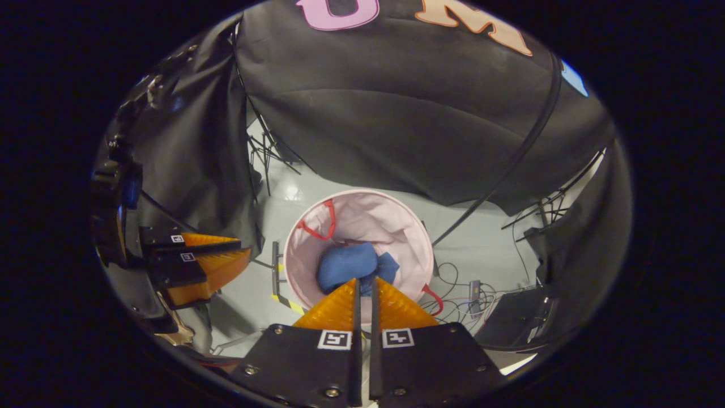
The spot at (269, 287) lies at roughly 0.752 metres from the camera.
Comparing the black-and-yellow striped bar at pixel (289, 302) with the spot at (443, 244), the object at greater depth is the spot at (443, 244).
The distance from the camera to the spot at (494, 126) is 0.429 metres.
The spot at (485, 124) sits 0.443 metres from the camera.
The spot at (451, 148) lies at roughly 0.591 metres from the camera.
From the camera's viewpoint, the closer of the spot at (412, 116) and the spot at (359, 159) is the spot at (412, 116).
